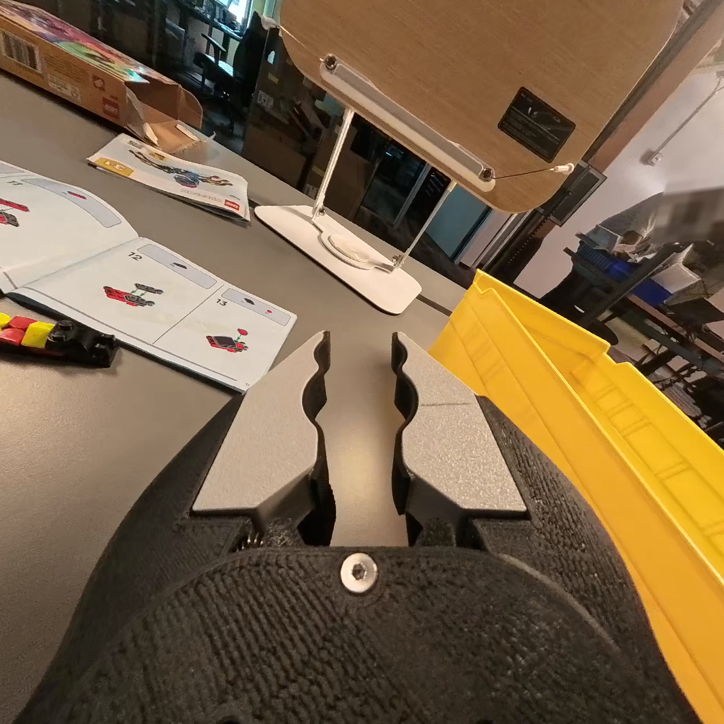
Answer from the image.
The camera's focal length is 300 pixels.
### How far would I have to move to get from pixel (638, 492) to pixel (464, 370) in a straight line in centimeters? Round it. Answer in JSON.
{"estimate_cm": 15}

### I'd like to know the distance between pixel (247, 305) and pixel (709, 371). (Unit: centimeters) Round it. Answer in JSON.
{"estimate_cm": 299}

### depth of pixel (464, 370)
(Unit: centimeters) Round it. Answer in JSON.
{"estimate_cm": 27}

### Estimate the real-world distance between pixel (410, 560) and pixel (189, 331). (Unit: centimeters) Round it. Answer in JSON.
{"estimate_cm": 20}

### Relative to the camera, is pixel (709, 371) farther off than pixel (207, 57)? Answer in JSON.
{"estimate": false}

### Less than 30 cm from the camera: is that where pixel (189, 331) is? Answer in JSON.
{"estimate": true}

